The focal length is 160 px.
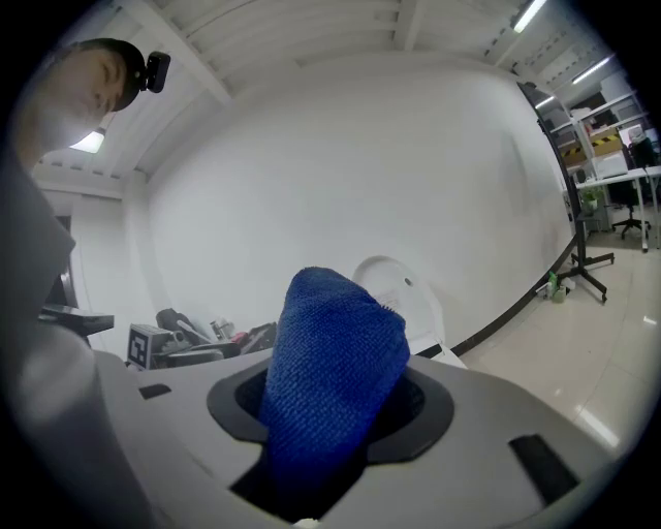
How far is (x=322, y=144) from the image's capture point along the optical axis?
800 mm

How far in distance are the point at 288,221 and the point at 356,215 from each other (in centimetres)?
37.4

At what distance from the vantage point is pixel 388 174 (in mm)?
804

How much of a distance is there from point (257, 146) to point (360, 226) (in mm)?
843

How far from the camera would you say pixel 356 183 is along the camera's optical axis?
810 mm

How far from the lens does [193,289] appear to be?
34.99 inches

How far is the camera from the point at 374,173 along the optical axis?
2.641 feet

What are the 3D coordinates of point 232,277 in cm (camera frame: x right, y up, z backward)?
(-60.2, -7.8, -86.0)

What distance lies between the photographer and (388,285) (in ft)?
2.302

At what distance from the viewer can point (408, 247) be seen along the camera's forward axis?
82.5 centimetres

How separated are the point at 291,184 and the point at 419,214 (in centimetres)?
75.6

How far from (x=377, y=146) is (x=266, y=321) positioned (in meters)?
1.258

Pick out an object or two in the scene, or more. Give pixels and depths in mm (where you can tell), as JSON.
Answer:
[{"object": "lid", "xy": [400, 291], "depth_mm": 695}, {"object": "blue cloth", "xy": [331, 378]}]

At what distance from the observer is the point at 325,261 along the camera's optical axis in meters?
0.833

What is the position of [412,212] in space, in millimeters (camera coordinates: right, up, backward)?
(466, 301, -813)
